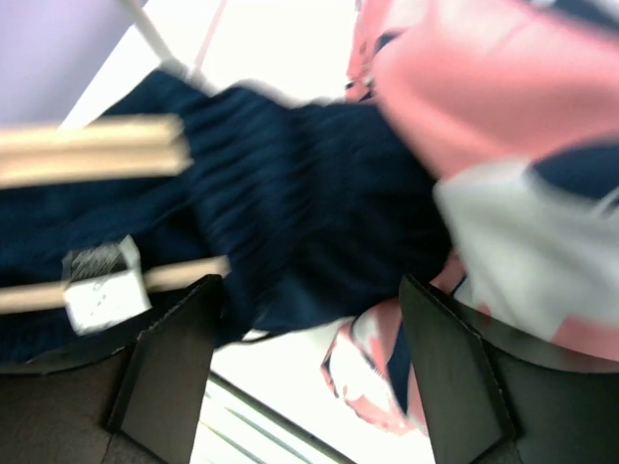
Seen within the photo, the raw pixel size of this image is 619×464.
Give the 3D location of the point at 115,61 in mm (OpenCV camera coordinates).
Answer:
(-323, -284, 648)

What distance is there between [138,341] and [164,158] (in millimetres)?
49

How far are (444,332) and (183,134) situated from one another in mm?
86

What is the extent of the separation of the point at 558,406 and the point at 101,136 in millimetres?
114

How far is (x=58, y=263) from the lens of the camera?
6.85 inches

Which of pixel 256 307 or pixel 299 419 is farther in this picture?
pixel 299 419

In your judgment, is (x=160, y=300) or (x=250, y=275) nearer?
(x=250, y=275)

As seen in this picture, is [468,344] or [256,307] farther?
[256,307]

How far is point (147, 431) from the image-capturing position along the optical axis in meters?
0.087

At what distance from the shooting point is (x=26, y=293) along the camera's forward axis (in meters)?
0.179

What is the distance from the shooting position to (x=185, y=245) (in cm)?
17.5

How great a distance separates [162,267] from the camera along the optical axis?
178mm

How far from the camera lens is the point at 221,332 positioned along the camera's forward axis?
5.76 inches

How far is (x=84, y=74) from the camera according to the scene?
66.5 centimetres

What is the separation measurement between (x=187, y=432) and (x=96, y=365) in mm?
56

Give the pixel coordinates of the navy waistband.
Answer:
(310, 210)

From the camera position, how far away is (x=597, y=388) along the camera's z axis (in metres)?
0.047

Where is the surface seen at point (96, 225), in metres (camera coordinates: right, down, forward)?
(-0.089, -0.003, 0.163)
